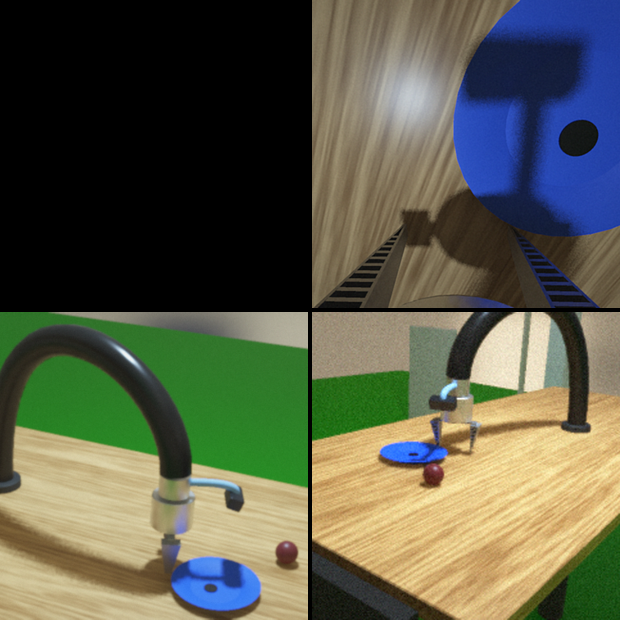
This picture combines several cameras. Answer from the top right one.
By what amount is the spot at pixel column 354, row 121 deeper than the spot at pixel column 532, row 5 in millimeters? Answer in a sentence. Depth difference is 27 mm.
I'd like to know which is nearer the camera: the spot at pixel column 440, row 283 or the plate located at column 552, row 90. Answer in a sentence. The plate located at column 552, row 90 sits closer.
what depth is the coin located at column 578, row 138 at
In millimeters, please. Answer in a sentence. The camera is 129 mm from the coin located at column 578, row 138.
Looking at this photo, what's the depth of the spot at pixel column 556, row 238 in millimeters? Tell me briefly. About 162 mm.
Depth estimate for the spot at pixel column 450, row 269, please. In millimeters, please. Answer in a sentence. That's 168 mm.
depth from camera for the spot at pixel column 504, row 282
In millimeters, please. Answer in a sentence. I'd estimate 175 mm.
